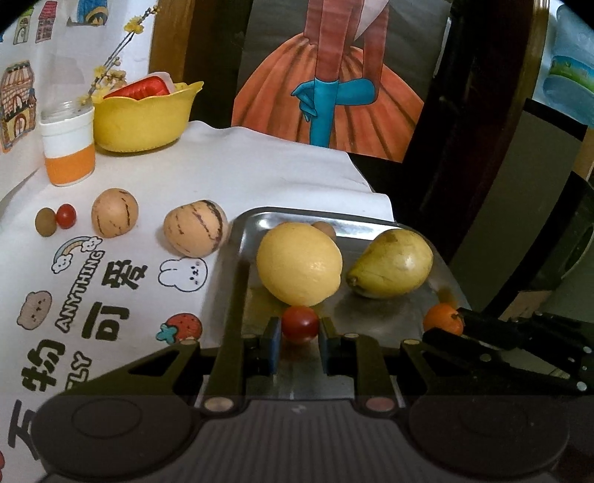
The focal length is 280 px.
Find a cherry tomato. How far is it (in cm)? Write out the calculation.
Location: (300, 323)
Edge pixels: (300, 306), (300, 344)
Size in the image = 344 - 306 = 38 px
Real size: about 2.2 cm
Distance = focal length * real size / size in the image = 280 * 2.2 / 38 = 16.2 cm
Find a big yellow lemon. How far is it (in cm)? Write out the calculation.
Location: (299, 263)
Edge pixels: (261, 240), (338, 289)
Size in the image = sqrt((338 - 261)^2 + (289 - 240)^2) = 91 px
Real size: about 6.0 cm
Distance = focal length * real size / size in the image = 280 * 6.0 / 91 = 18.5 cm
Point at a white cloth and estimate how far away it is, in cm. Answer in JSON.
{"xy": [260, 174], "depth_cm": 36.7}
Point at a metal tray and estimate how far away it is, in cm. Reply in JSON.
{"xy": [238, 256], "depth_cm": 21.5}
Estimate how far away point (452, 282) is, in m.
0.23
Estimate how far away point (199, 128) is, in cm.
47.6
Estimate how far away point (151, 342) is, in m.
0.15
